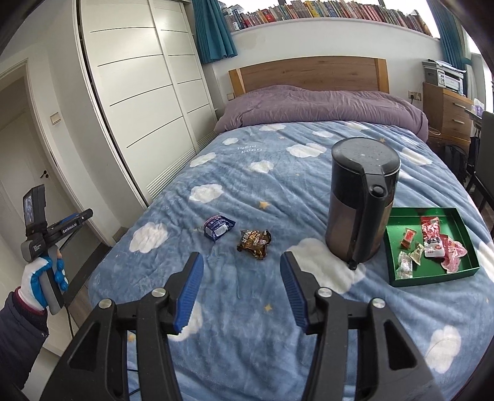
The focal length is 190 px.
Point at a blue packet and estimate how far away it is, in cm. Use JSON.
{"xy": [218, 224], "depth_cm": 52.2}
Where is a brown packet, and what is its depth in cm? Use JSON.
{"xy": [254, 241], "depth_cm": 43.9}
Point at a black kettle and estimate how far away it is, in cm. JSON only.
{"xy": [366, 166], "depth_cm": 23.4}
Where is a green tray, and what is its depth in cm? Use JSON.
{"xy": [397, 231], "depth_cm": 36.4}
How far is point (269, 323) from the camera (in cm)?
31.0
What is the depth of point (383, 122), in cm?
88.1
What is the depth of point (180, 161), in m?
1.46
